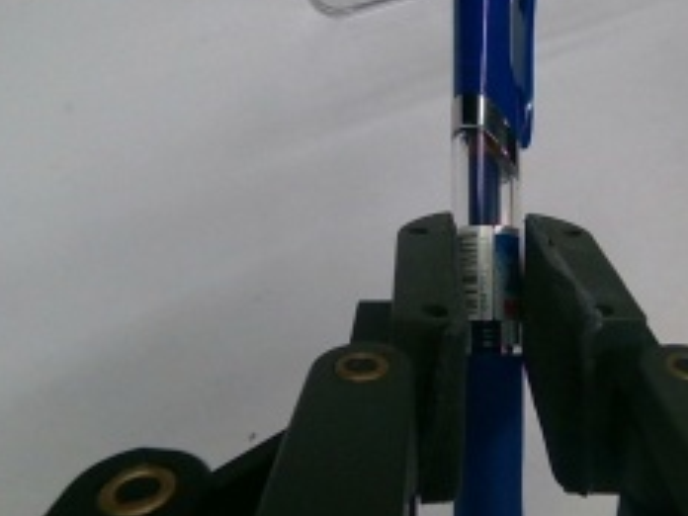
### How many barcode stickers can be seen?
Just one.

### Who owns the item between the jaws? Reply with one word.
Unknown

### Can you tell how far the spot at (306, 146) is from the camera, in millimetres? Number only.
207

### How far does the spot at (25, 134) sit from the blue pen at (490, 87), in millimetres? Number only.
149

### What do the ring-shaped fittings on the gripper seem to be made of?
They seem to be made of a brass-coloured metal.

### checking depth order, the spot at (25, 134) or the blue pen at (490, 87) nearer the camera?
blue pen at (490, 87)

### Is the spot at (404, 37) more in the foreground than the spot at (493, 54)?
No

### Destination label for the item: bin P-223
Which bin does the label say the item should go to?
Bin P-223

